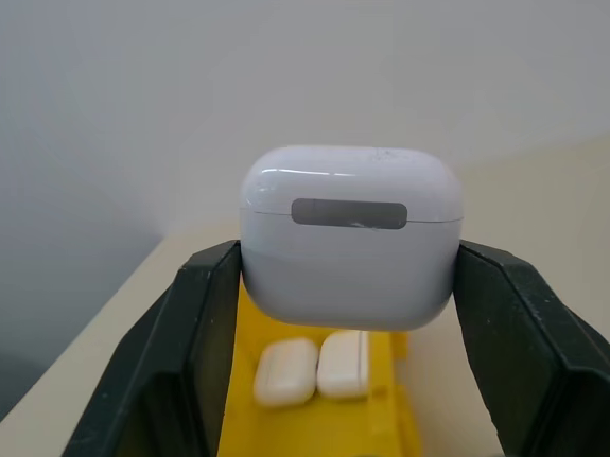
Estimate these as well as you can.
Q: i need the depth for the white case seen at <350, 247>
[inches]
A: approx. 4in
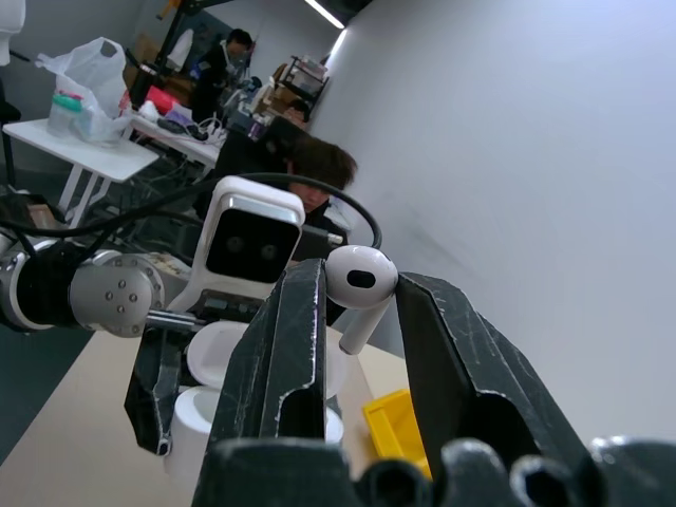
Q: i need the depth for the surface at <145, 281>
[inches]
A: approx. 11in
